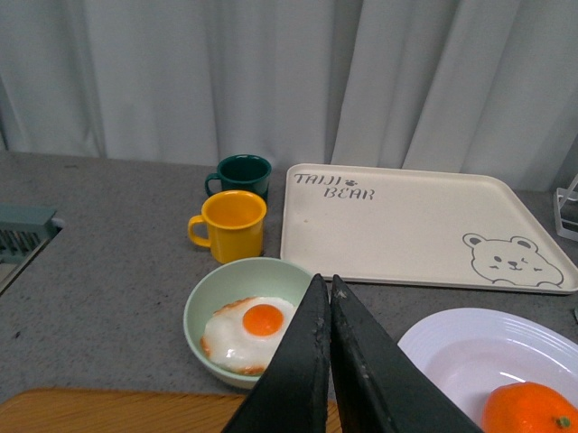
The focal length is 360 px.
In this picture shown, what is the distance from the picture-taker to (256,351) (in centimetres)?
32.1

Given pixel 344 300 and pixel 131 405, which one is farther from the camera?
pixel 131 405

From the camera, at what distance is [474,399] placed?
1.053 ft

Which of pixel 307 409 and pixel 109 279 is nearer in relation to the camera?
pixel 307 409

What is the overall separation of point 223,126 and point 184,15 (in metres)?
0.17

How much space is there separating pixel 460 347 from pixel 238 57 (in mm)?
483

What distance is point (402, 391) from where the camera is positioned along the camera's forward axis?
61mm

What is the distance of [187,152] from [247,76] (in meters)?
0.17

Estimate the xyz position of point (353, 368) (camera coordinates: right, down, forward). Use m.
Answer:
(0.013, 0.029, 0.071)

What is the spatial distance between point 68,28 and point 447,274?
64.5 cm

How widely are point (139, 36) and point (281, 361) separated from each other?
1.920 feet

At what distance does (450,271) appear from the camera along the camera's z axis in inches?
17.87

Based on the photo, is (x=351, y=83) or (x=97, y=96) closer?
(x=351, y=83)

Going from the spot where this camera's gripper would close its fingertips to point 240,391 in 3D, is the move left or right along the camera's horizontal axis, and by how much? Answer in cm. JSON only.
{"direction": "left", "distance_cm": 5.2}

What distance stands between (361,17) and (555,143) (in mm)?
382

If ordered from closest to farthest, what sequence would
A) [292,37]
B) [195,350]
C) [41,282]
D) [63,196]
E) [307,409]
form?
[307,409], [195,350], [41,282], [292,37], [63,196]

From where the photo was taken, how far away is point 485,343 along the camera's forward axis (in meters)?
0.35

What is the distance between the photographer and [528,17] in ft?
1.59

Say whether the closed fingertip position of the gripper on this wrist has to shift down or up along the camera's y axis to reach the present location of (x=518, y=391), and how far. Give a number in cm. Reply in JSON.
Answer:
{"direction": "down", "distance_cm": 11.2}

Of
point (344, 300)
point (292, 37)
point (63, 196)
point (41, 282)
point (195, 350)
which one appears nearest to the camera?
point (344, 300)

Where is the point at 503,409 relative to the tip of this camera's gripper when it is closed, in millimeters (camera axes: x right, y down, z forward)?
(154, 125, 171)

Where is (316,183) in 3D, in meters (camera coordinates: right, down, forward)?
(0.047, -0.064, 0.606)

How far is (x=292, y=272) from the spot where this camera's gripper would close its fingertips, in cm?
26.8

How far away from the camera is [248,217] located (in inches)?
17.74

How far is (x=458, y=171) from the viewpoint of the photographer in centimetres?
63.4

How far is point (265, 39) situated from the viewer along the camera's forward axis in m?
0.52

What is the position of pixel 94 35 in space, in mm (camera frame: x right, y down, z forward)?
(-287, -276, 528)
